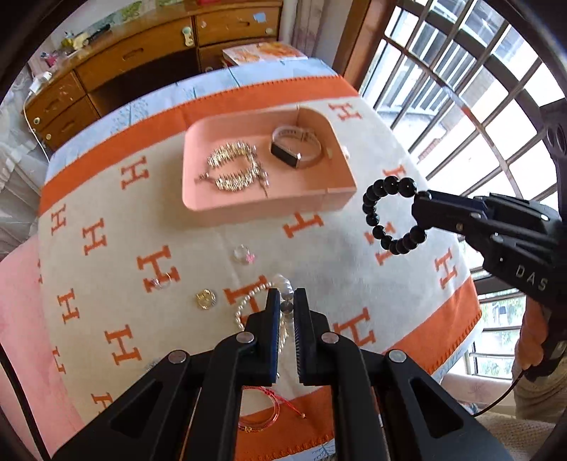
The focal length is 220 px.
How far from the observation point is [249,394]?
0.602 feet

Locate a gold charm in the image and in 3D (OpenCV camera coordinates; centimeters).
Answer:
(206, 298), at (-7.8, 5.9, 20.9)

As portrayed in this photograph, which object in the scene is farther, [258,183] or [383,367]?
[258,183]

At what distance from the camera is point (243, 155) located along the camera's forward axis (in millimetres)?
261

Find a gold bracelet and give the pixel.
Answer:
[234, 167]

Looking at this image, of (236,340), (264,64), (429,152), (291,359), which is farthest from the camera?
(429,152)

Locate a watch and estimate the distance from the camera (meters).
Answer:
(296, 147), 0.270 meters

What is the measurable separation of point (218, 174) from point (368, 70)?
81.5cm

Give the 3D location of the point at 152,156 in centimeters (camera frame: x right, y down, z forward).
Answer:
(-18.4, -11.9, 25.2)

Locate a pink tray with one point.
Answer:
(198,199)

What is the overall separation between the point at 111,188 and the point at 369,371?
34.5 cm

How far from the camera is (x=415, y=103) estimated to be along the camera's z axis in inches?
42.95

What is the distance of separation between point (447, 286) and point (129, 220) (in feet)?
1.43

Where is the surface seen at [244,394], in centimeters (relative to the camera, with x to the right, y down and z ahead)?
(-3.9, 16.0, 18.3)

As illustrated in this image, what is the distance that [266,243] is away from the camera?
23.3 centimetres

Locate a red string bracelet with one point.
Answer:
(262, 411)

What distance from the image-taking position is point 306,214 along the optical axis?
0.25m

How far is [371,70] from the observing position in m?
0.62

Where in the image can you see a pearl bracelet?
(246, 300)

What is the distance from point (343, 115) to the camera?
30.8 cm

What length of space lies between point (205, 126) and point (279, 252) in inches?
7.31

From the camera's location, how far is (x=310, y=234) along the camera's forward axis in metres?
0.24

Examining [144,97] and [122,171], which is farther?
[144,97]
